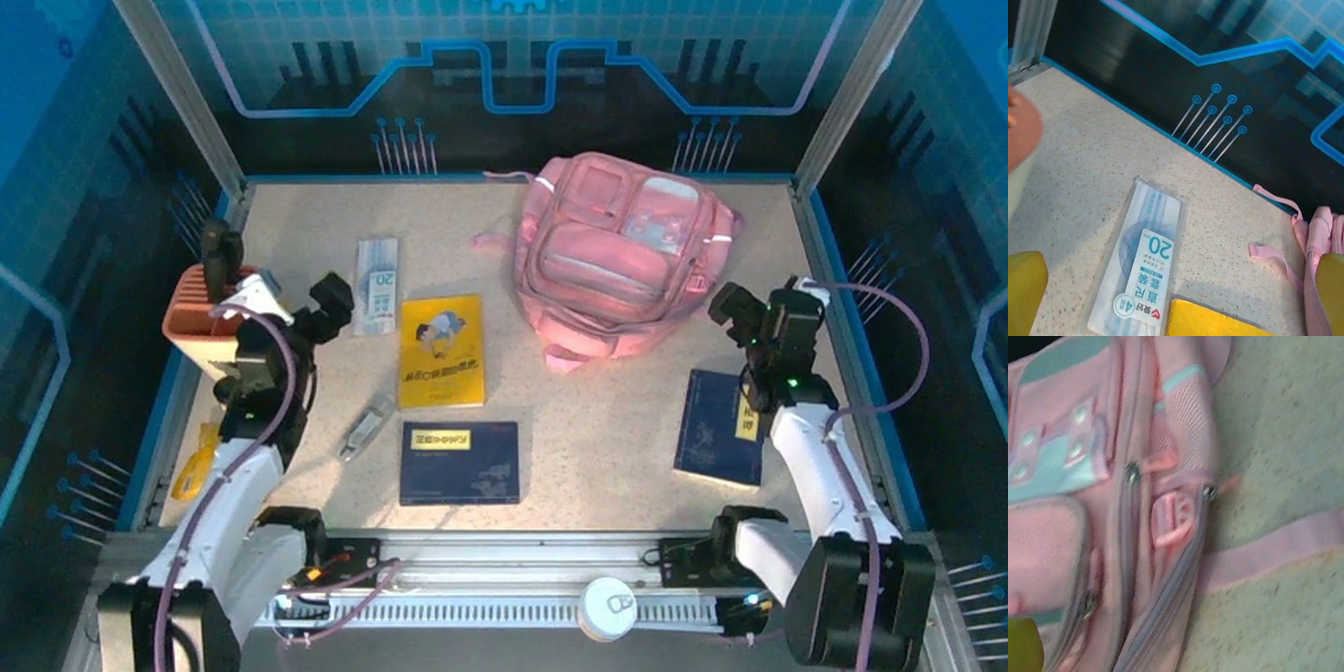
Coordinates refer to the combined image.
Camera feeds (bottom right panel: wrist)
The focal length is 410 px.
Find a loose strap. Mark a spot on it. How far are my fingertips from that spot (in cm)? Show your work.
Where the fingertips would meet: at (1243, 639), depth ≈ 9.3 cm
Loose strap: at (1292, 540), depth ≈ 26.8 cm
Ahead = object depth - fingertip depth = 26.8 - 9.3 = 17.5 cm
Right of the fingertips ≈ 3.5 cm
Down from the fingertips ≈ 0.1 cm
Total distance = sqrt(ahead^2 + right^2 + down^2) = sqrt(17.5^2 + 3.5^2 + 0.1^2) = 17.8 cm
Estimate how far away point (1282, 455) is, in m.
0.305
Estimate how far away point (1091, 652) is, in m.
0.246
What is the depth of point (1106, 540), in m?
0.268
